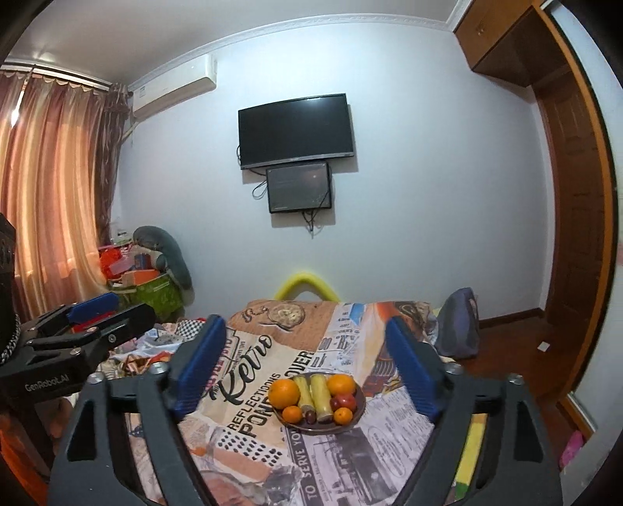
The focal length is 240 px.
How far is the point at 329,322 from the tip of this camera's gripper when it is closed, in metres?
0.672

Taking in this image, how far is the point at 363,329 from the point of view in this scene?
0.689m

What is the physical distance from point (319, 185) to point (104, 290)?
173.3cm

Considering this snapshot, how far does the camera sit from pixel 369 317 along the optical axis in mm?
737

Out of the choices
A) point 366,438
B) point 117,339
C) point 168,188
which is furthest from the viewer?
point 168,188

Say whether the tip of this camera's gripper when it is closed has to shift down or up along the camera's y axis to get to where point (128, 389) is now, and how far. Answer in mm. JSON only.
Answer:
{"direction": "down", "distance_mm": 18}

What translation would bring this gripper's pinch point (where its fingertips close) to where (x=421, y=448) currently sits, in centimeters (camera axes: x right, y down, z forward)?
(19.8, 28.8, 14.7)

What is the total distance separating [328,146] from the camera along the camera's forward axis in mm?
1344

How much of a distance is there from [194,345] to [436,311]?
170.8 cm

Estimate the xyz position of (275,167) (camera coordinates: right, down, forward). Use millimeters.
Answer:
(-180, -558, 1412)

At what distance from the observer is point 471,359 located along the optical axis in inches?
46.76

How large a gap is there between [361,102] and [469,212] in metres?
1.031

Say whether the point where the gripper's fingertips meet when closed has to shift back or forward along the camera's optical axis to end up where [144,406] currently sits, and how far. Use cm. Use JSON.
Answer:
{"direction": "back", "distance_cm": 6.8}

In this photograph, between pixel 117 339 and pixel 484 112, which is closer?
pixel 117 339

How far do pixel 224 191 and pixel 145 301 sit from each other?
0.939 m

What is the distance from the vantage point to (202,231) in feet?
5.401

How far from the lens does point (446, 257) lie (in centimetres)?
141.7

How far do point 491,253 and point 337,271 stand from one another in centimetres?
116.2

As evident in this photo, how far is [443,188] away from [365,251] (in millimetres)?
684

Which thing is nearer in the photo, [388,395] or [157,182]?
[388,395]

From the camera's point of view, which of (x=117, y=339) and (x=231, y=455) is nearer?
(x=117, y=339)

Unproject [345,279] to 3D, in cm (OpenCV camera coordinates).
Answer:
(27.1, 14.1, 155.7)

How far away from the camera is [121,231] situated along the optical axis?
5.490 ft

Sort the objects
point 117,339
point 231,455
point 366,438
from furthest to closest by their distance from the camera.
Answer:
1. point 366,438
2. point 231,455
3. point 117,339

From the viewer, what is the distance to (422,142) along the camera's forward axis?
1298 millimetres

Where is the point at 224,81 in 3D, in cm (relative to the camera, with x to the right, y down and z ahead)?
(-60.5, -134.4, 140.0)

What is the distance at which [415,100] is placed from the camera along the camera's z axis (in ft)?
4.064
